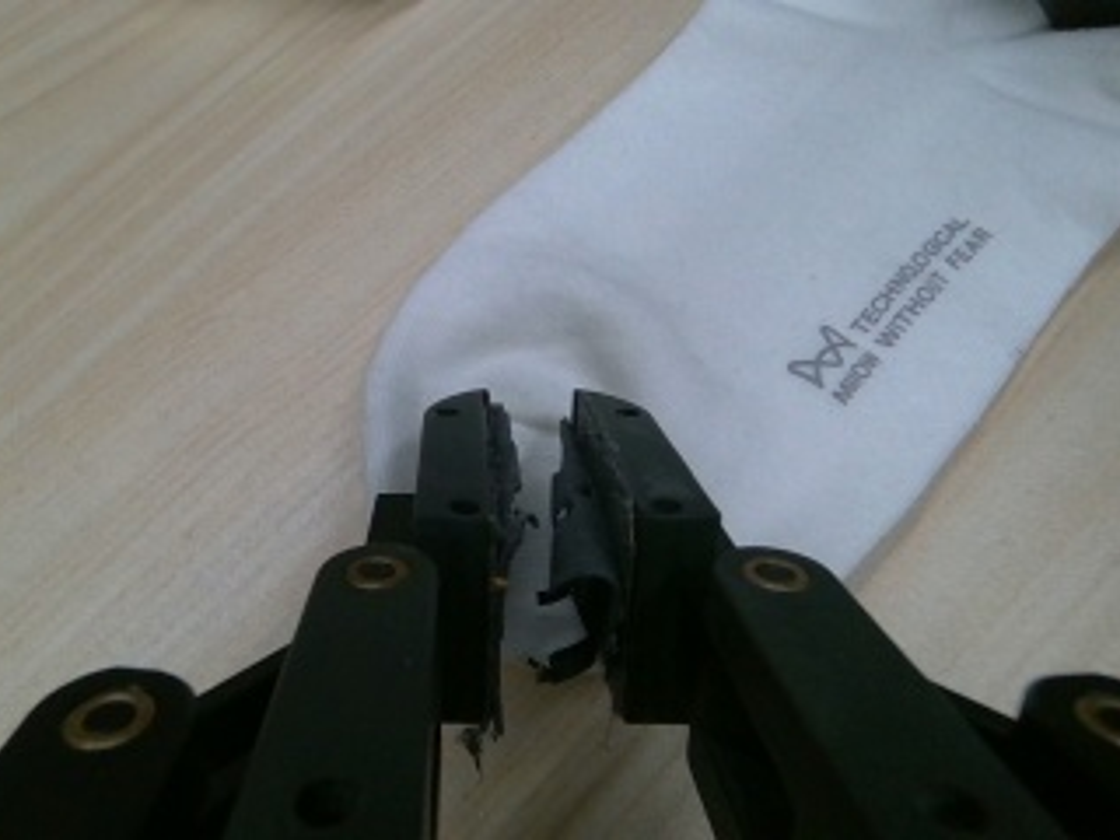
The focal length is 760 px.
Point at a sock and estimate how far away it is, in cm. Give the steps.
Position in the image: (782, 260)
Edge pixels: (616, 98), (979, 410)
Size in the image = √((979 − 616)² + (410 − 98)²) = 479 px
Actual size ≈ 8.5 cm
Depth = focal length × actual size / size in the image = 760 × 8.5 / 479 = 13.5 cm
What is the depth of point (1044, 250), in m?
0.129
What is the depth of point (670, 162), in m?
0.139
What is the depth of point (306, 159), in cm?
14.9
